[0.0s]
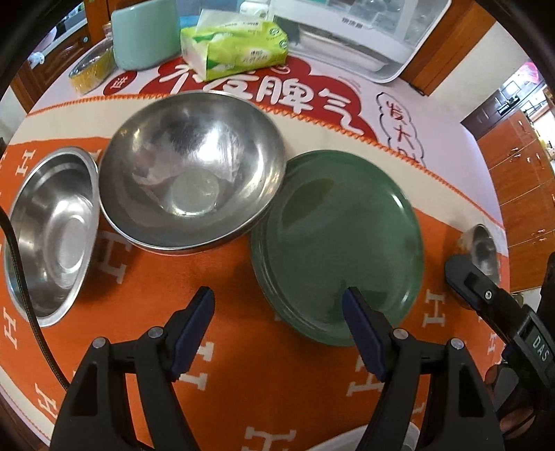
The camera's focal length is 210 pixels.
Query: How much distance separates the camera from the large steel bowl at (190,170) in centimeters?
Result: 14.3
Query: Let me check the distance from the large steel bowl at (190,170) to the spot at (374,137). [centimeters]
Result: 23.3
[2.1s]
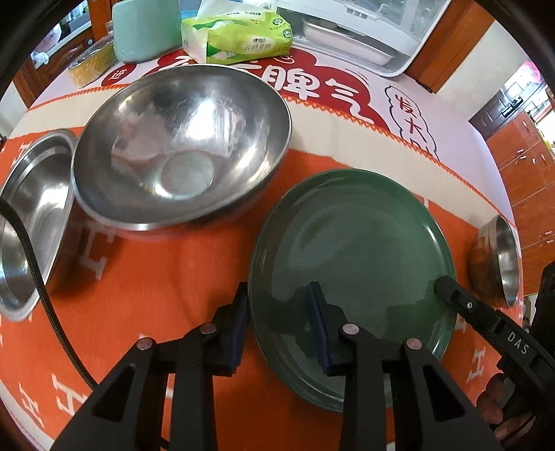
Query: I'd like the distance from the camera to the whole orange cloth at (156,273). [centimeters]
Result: 12.3
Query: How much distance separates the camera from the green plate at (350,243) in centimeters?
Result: 14.6
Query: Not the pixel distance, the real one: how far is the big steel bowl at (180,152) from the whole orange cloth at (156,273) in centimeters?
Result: 8.0
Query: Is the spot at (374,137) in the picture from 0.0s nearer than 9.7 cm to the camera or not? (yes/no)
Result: no
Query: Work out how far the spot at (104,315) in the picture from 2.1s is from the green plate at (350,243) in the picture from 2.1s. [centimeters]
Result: 18.4
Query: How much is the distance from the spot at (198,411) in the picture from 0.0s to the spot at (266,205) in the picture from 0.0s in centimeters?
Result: 17.3
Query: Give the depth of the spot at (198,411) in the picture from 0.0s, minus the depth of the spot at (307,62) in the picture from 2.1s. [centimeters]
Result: -11.3
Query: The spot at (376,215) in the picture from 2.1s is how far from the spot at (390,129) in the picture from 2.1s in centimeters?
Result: 14.7
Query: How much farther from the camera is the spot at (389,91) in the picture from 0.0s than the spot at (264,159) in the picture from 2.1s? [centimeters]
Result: 20.5
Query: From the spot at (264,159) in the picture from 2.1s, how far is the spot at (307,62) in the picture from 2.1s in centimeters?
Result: 26.4
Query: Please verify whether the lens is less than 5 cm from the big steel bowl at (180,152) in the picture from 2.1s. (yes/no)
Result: no
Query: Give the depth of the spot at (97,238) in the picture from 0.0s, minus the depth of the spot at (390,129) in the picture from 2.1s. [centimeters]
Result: -7.6
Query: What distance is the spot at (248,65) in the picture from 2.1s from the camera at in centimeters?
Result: 21.0
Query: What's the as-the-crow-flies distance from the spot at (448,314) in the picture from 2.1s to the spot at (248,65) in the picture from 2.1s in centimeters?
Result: 34.7
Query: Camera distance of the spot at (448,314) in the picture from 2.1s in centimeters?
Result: 12.7
